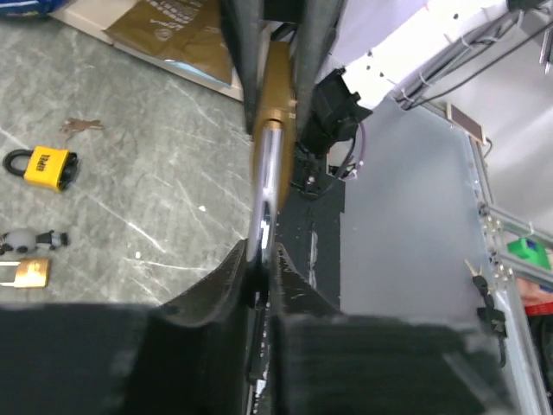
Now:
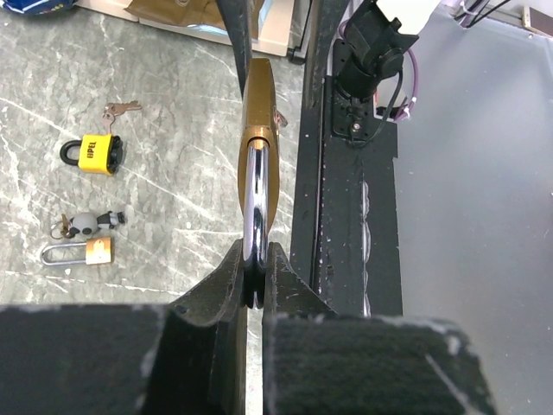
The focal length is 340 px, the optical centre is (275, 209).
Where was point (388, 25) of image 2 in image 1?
[349, 96]
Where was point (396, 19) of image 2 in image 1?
[356, 93]
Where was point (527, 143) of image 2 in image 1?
[448, 215]
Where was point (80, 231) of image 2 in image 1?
[14, 249]
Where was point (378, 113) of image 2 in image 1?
[330, 171]
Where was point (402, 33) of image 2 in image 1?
[360, 105]
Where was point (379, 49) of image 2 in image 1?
[339, 115]
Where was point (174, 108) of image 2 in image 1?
[137, 134]
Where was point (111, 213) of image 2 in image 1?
[53, 232]
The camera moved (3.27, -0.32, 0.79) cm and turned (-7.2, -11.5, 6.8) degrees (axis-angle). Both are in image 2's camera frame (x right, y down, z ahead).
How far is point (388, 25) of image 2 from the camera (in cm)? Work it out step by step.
Match in image 1: (349, 96)
Lens distortion: small
With the camera's turn undone = (349, 96) rotated by (7.2, 11.5, -6.8) degrees = (412, 23)
Disparity in x = 412 - 388 = 24 px
Pixels from centre = 412 - 275 = 137 px
Depth = (focal length * move right - pixels from centre * move ahead) / disparity = (340 * 3.27 - 137 * 0.79) / 24 = (1111.8 - 108.23) / 24 = 1003.57 / 24 = 41.8 cm
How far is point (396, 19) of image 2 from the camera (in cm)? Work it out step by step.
Match in image 1: (356, 93)
Lens distortion: small
With the camera's turn undone = (356, 93) rotated by (7.2, 11.5, -6.8) degrees = (420, 18)
Disparity in x = 420 - 396 = 24 px
Pixels from centre = 420 - 275 = 145 px
Depth = (focal length * move right - pixels from centre * move ahead) / disparity = (340 * 3.27 - 145 * 0.79) / 24 = (1111.8 - 114.55) / 24 = 997.25 / 24 = 41.6 cm
